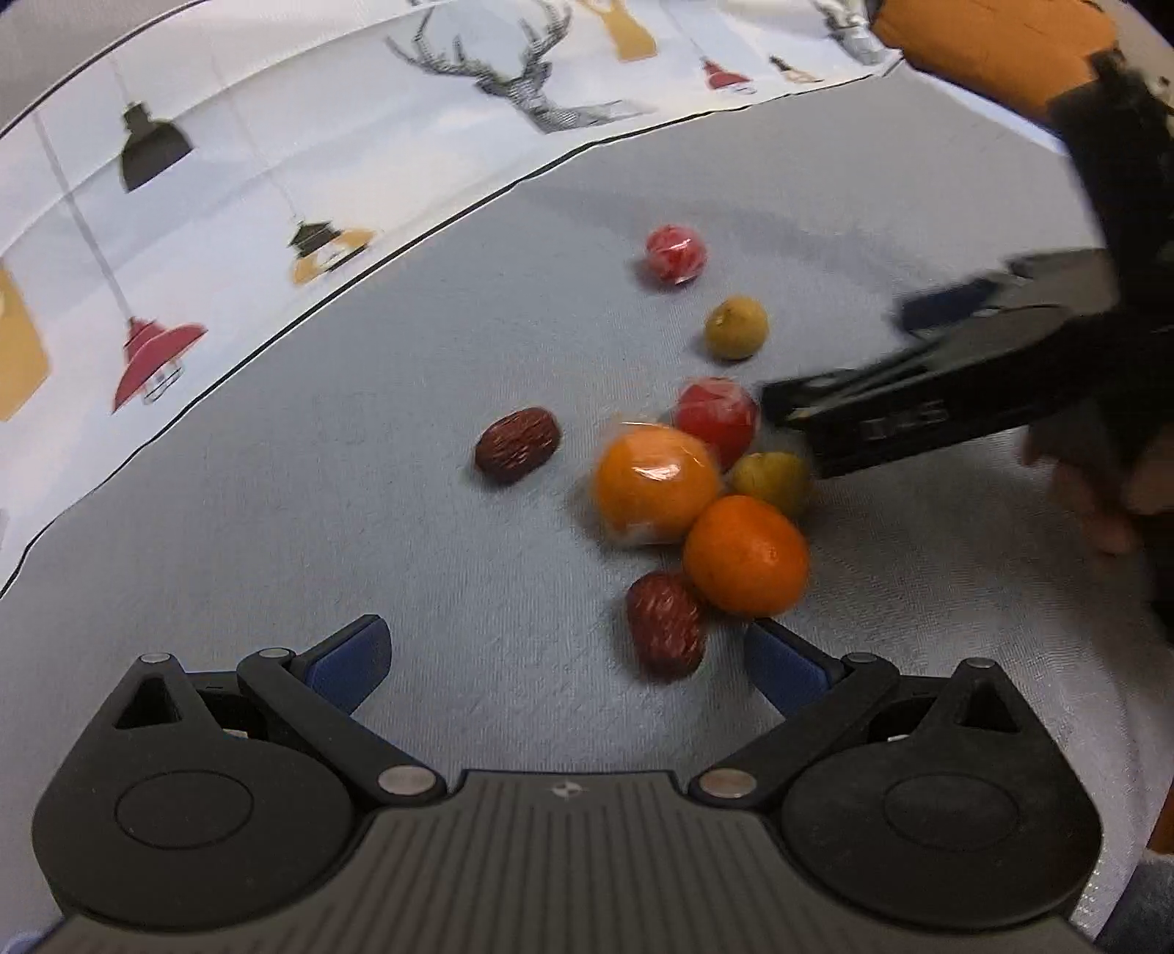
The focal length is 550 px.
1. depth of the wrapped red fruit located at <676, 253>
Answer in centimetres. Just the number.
23.7
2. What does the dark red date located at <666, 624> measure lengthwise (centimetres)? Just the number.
3.1
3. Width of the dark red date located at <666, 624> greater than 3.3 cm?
No.
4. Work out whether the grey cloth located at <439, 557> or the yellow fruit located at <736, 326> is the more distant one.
yellow fruit
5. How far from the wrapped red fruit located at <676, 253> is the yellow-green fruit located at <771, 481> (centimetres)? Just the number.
13.3
